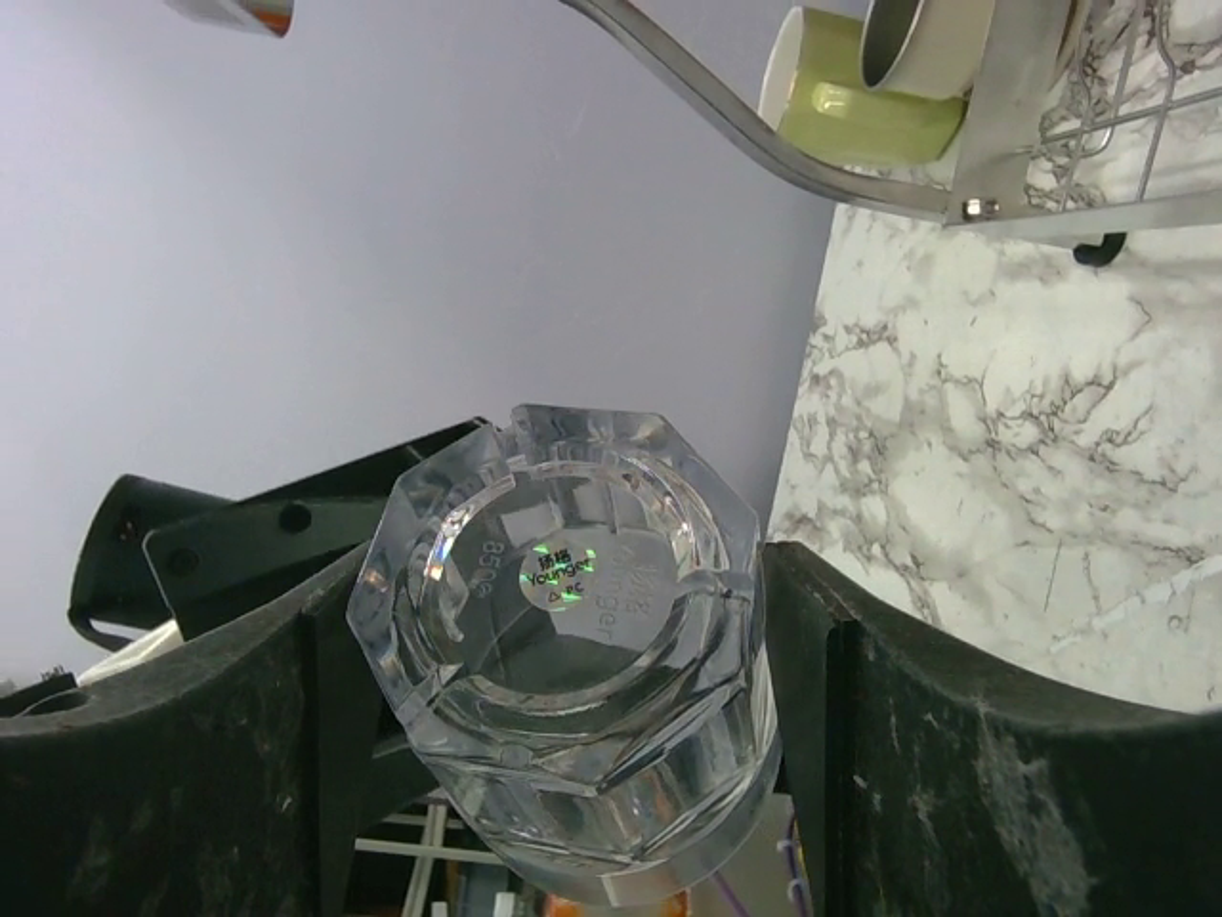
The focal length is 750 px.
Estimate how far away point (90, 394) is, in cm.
70.0
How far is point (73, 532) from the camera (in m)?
0.73
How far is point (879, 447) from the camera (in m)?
0.51
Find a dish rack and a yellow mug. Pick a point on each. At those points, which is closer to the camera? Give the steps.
Dish rack: at (1028, 151), depth ≈ 30.1 cm
Yellow mug: at (816, 104), depth ≈ 42.9 cm
Compare the depths: 30.1 < 42.9
Answer: dish rack
